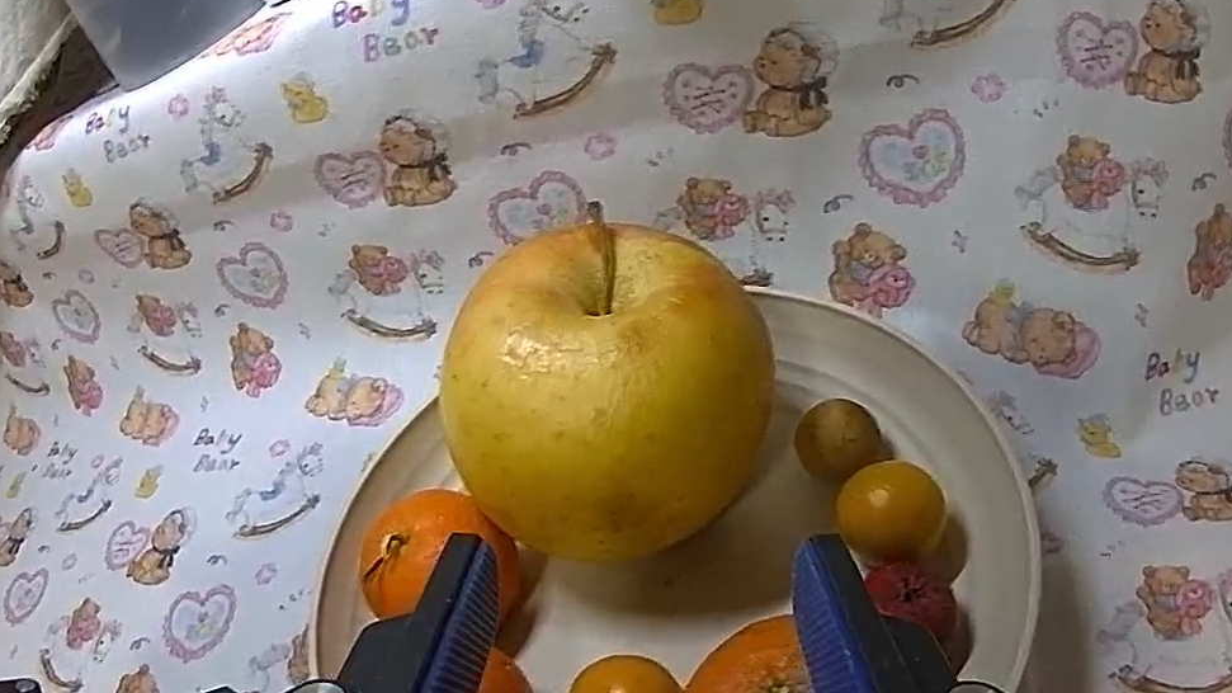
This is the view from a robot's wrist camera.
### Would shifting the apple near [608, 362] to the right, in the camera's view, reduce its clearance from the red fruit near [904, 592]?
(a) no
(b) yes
b

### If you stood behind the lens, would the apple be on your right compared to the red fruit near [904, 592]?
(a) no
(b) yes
a

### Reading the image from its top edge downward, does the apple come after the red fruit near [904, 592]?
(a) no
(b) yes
a

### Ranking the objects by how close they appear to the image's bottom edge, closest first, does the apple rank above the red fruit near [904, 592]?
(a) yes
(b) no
b

